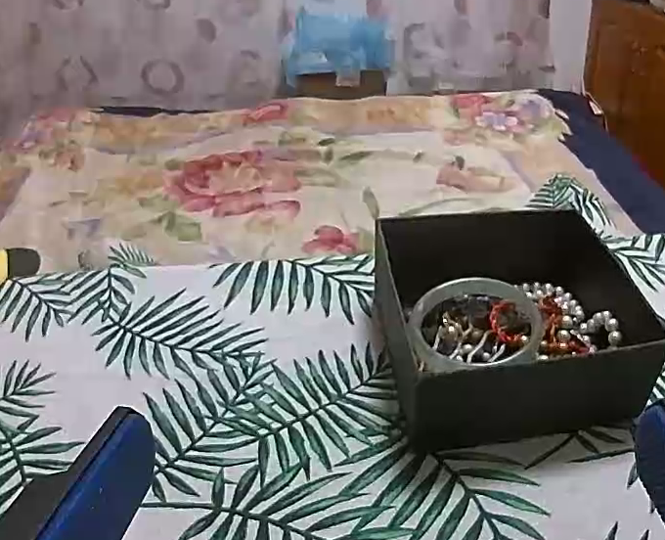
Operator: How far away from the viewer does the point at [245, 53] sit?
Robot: ~201.7cm.
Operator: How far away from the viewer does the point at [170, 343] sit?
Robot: ~34.9cm.
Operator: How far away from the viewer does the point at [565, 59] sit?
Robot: ~212.7cm.
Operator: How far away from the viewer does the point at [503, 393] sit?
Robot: ~25.6cm.
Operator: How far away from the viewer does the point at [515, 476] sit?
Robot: ~26.4cm.
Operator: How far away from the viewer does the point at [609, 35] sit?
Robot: ~193.7cm.
